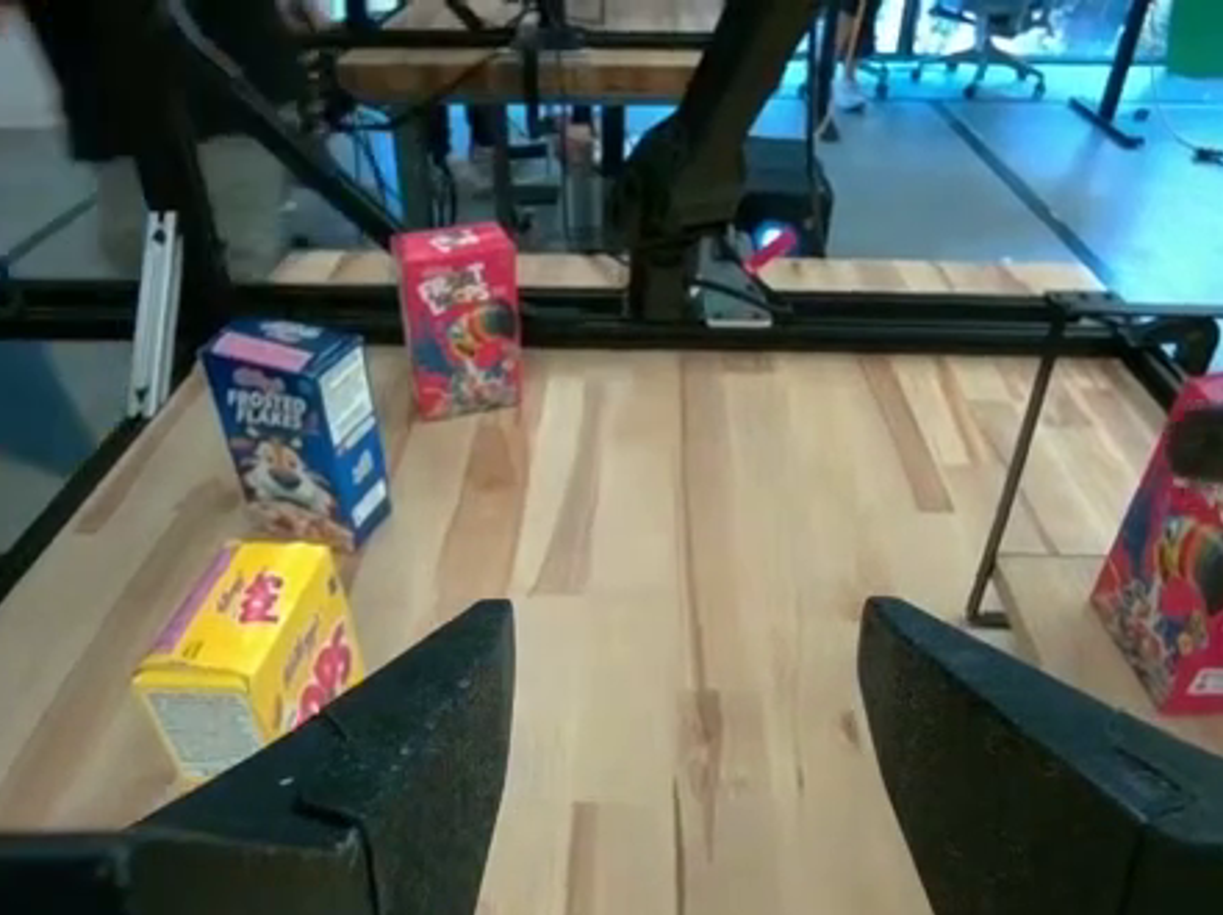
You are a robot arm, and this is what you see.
What's the z-distance of the yellow box at x=250, y=664 from the camera in cm?
Answer: roughly 29cm
How wide is the red box at x=458, y=262, so I know how far to open the claw in cm?
Answer: roughly 7cm
Tell me the distance from the viewpoint to the blue cereal box at x=287, y=375. Report lengths in cm.
Answer: roughly 45cm
Range to the red box at x=458, y=262 in cm?
Answer: roughly 57cm
How much length does the red box at x=458, y=262 have in cm?
Answer: roughly 12cm
